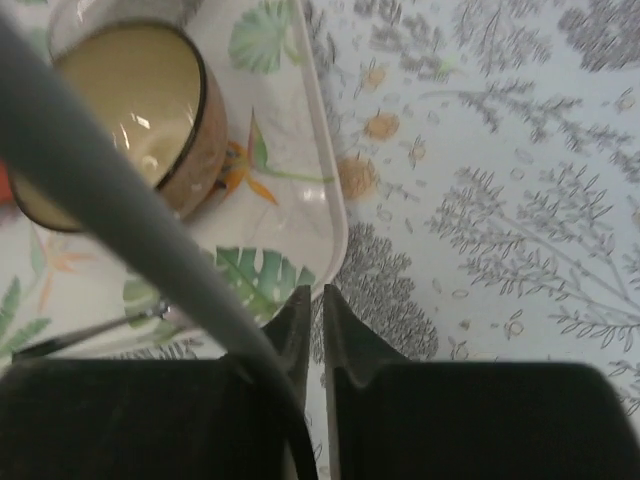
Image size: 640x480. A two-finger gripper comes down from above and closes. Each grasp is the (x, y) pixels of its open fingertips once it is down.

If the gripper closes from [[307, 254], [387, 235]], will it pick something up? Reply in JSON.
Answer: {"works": true}

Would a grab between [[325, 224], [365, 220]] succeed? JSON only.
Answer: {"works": true}

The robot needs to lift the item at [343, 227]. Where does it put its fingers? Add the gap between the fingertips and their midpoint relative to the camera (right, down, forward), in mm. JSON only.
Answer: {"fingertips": [[319, 220], [367, 212]], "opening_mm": 28, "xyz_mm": [13, -16, 226]}

